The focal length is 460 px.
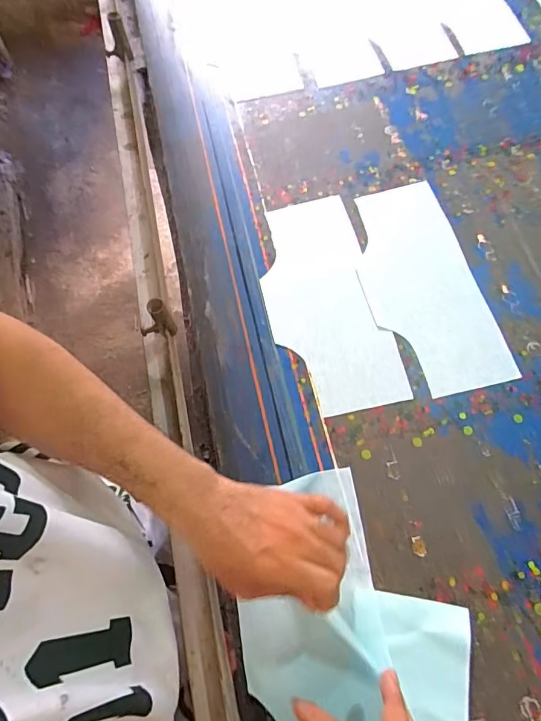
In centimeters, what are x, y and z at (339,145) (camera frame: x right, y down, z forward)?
(9.8, -30.4, 64.7)

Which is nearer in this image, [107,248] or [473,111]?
[473,111]

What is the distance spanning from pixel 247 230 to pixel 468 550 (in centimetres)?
44.8

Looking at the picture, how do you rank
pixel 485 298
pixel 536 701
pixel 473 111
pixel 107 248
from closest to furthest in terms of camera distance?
pixel 536 701, pixel 485 298, pixel 473 111, pixel 107 248

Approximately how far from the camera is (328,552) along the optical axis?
371mm

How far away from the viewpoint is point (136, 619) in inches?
14.05

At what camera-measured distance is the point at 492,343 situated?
1.724ft

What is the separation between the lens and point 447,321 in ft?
1.756

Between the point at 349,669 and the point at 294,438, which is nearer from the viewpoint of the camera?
the point at 349,669

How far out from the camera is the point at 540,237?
58.5 centimetres

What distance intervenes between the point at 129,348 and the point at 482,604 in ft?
4.446

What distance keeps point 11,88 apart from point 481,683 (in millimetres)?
2618

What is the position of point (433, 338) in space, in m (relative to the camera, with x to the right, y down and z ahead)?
(0.188, -0.025, 0.526)

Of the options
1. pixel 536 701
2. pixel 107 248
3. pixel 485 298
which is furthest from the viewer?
pixel 107 248

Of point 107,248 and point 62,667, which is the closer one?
point 62,667

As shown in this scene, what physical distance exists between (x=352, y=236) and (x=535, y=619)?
0.451m

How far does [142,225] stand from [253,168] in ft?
0.575

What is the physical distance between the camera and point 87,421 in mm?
369

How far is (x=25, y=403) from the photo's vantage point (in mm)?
354

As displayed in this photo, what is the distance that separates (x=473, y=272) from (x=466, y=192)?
12.5 cm

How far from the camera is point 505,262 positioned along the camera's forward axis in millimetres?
571

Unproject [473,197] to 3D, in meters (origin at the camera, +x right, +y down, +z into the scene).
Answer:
(0.270, -0.217, 0.609)

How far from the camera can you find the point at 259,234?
0.596 meters
